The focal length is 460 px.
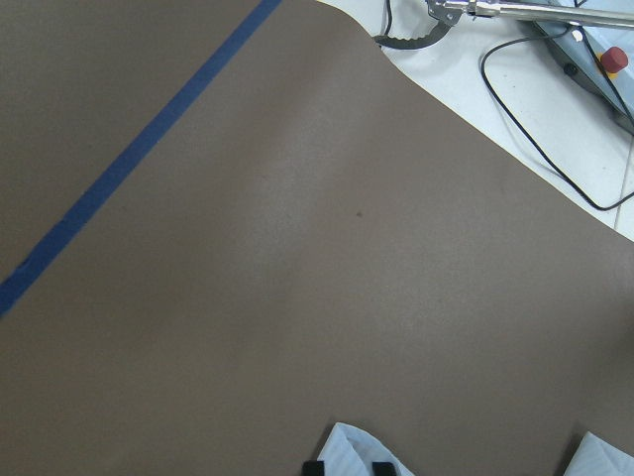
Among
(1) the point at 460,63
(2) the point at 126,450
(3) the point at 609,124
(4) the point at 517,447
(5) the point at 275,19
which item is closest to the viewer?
(2) the point at 126,450

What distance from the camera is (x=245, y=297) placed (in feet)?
0.777

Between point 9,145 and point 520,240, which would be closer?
point 9,145

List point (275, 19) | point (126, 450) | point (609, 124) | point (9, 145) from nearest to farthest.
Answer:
point (126, 450)
point (9, 145)
point (275, 19)
point (609, 124)

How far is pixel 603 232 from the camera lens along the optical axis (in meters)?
0.349

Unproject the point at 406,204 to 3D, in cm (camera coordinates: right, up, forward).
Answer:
(5.6, 2.3, 29.2)

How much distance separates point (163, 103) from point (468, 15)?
16.95 inches

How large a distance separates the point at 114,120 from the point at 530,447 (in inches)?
11.67

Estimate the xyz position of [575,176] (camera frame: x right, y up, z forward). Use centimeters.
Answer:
(29.1, 7.3, 52.0)

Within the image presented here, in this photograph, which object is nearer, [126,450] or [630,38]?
[126,450]

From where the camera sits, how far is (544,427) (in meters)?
0.276

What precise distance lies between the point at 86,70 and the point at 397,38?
34.2 centimetres

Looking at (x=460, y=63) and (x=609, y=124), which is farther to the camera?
(x=609, y=124)

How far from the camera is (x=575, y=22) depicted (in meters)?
0.537

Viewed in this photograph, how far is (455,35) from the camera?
1.707 ft

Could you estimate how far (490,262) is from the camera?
0.990 feet

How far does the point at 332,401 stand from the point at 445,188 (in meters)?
0.157

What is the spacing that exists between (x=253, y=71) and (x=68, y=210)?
134mm

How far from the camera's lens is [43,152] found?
0.224m

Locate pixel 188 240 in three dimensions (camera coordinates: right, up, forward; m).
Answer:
(-0.066, 0.000, 0.236)

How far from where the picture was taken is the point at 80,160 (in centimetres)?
22.9

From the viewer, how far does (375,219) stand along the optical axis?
0.280 meters

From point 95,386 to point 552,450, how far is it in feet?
0.837
